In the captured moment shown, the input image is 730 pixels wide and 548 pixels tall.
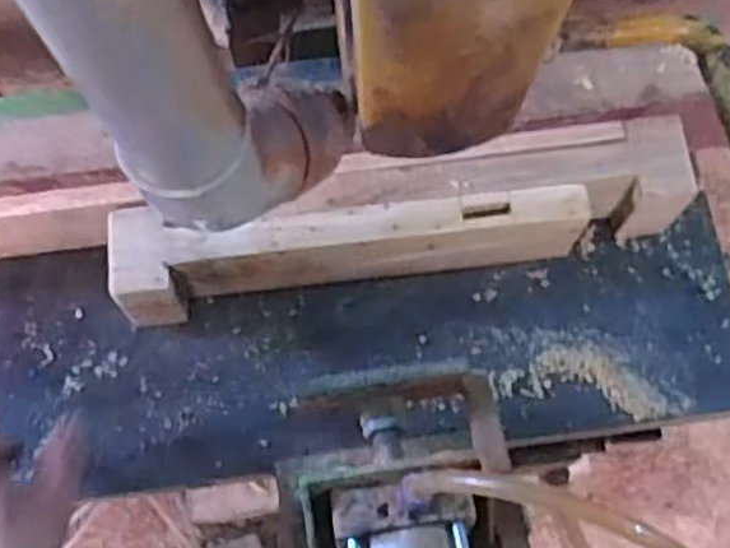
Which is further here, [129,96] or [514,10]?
[514,10]

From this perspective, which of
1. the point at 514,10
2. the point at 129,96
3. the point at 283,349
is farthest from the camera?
the point at 283,349

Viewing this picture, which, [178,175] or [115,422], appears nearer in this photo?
[178,175]

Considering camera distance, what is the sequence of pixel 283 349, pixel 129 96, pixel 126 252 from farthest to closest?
pixel 283 349
pixel 126 252
pixel 129 96

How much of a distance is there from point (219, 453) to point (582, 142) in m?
0.32

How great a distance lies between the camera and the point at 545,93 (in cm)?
57.1

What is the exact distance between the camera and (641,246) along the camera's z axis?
0.63 meters

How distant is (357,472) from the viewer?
0.46 m

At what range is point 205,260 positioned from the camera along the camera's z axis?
1.825 ft

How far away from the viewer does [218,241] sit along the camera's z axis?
1.829 ft

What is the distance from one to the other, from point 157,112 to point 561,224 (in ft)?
1.22

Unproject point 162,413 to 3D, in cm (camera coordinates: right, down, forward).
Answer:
(-13.9, 9.6, 58.7)

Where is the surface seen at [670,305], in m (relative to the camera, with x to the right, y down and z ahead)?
(0.216, 0.023, 0.621)

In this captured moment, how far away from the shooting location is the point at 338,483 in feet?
1.49

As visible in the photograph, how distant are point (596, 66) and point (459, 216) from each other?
0.440 feet

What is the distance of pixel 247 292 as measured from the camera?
1.979 feet

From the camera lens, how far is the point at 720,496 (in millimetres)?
1272

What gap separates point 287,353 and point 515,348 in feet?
0.52

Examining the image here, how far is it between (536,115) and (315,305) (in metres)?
0.20

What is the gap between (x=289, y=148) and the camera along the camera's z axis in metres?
0.34

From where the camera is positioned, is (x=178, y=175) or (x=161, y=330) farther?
(x=161, y=330)

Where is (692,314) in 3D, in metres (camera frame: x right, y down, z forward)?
(0.231, 0.029, 0.619)

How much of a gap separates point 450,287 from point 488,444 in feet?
0.46
